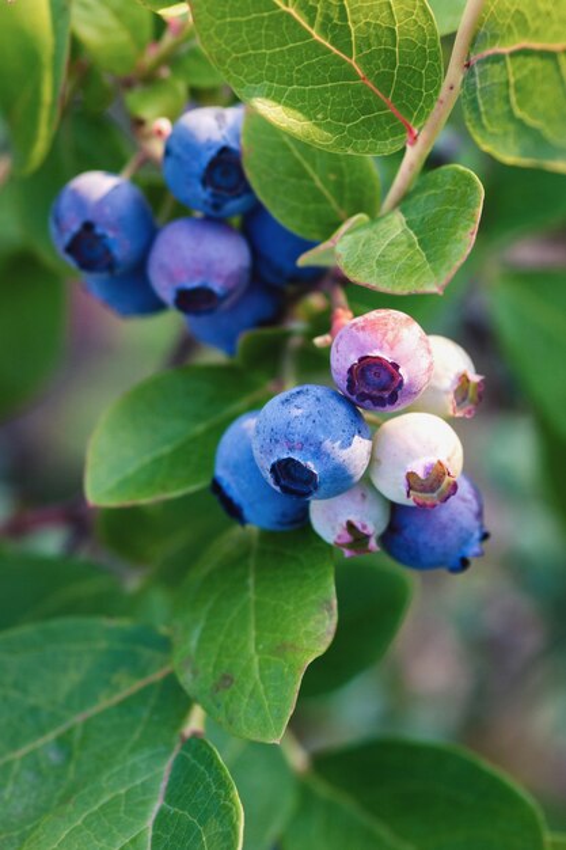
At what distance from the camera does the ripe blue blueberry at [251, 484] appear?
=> It's roughly 0.194 meters from the lens.
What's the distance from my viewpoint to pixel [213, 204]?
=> Estimated at 0.208 meters.
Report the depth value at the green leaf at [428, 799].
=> Maybe 0.243 meters.
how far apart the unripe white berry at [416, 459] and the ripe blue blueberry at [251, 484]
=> I'd say 0.023 meters.
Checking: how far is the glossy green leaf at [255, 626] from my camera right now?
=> Close to 0.198 meters.
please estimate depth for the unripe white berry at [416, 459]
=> I'd estimate 0.183 meters.
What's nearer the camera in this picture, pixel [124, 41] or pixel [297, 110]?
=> Pixel [297, 110] is closer.
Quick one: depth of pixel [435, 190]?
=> Around 0.188 meters.
